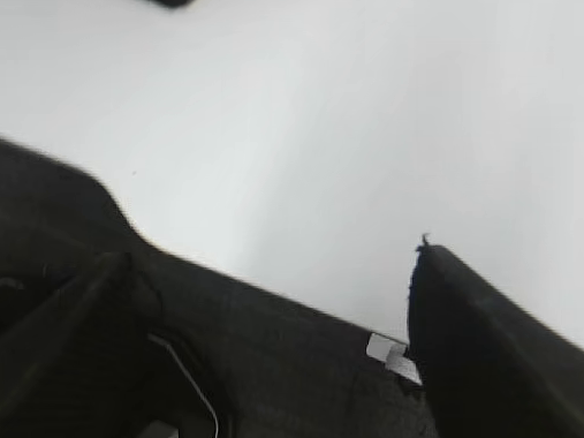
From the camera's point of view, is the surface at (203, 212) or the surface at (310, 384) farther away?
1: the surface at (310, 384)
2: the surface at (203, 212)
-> 1
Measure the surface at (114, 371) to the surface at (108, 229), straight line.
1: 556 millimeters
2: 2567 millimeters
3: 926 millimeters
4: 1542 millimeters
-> 3
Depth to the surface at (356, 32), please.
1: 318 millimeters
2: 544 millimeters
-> 1
